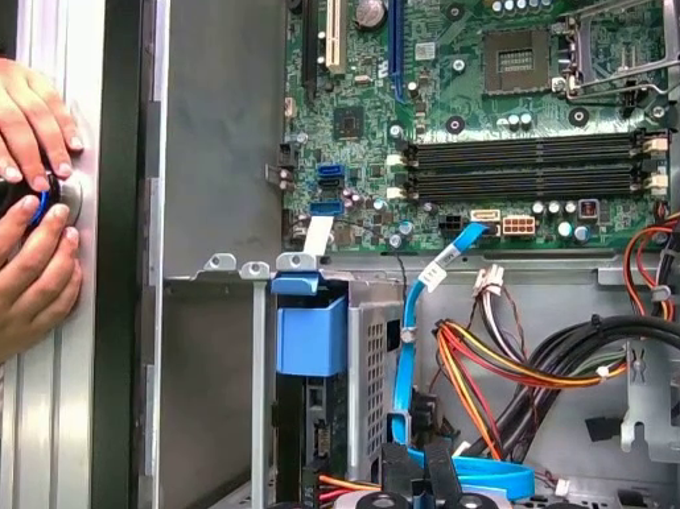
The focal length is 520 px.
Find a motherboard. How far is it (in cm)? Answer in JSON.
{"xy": [461, 92], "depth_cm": 33.1}
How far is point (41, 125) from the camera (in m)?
0.403
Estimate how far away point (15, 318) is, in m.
0.398
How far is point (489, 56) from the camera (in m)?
0.326
